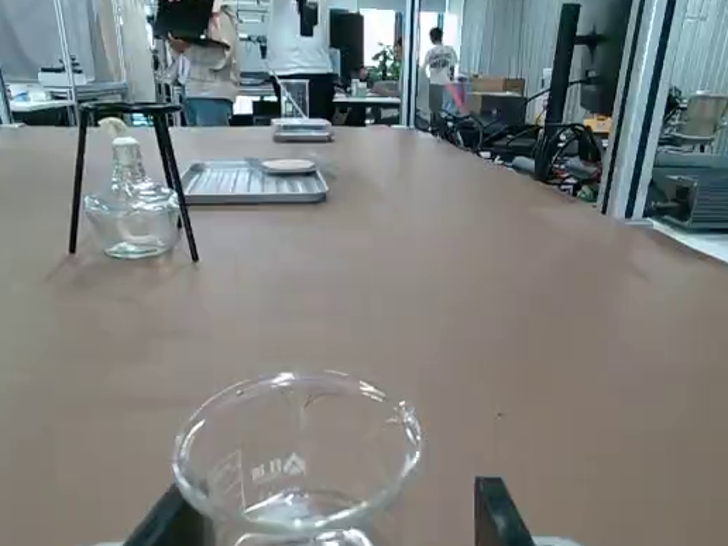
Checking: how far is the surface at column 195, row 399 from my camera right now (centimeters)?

Estimated at 27 centimeters.

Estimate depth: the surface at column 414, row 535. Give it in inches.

The surface at column 414, row 535 sits about 8 inches away.

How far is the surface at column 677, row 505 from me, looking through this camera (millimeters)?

Somewhere near 207 millimeters.

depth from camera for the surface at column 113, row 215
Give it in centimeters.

About 46 centimeters.

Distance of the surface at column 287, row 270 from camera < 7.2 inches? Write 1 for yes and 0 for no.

0

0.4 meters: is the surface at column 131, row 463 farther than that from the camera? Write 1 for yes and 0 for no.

0

